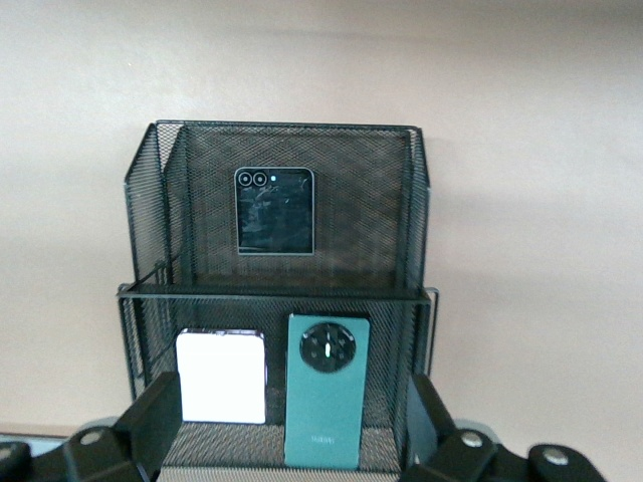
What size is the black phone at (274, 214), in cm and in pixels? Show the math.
Real size ≈ 9.8 cm
Edges: (274, 167), (274, 254)
Apparent size = 254 - 167 = 87 px
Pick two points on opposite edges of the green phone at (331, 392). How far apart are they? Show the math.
Real size ≈ 6.6 cm
Edges: (286, 390), (362, 394)
Apparent size = √((362 - 286)² + (394 - 390)²) = 76 px
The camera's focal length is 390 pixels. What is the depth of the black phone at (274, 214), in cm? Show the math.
Distance from the camera = focal length · real size / apparent size = 390 · 9.8 / 87 = 43.9 cm
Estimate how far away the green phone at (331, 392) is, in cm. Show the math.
Distance from the camera = focal length · real size / apparent size = 390 · 6.6 / 76 = 33.9 cm
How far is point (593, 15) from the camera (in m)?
0.387
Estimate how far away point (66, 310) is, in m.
0.472
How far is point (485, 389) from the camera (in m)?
0.489
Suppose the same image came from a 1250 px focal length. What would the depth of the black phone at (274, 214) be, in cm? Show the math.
Distance from the camera = focal length · real size / apparent size = 1250 · 9.8 / 87 = 140.8 cm
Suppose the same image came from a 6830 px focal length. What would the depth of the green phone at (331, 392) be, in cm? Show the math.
Distance from the camera = focal length · real size / apparent size = 6830 · 6.6 / 76 = 593.1 cm
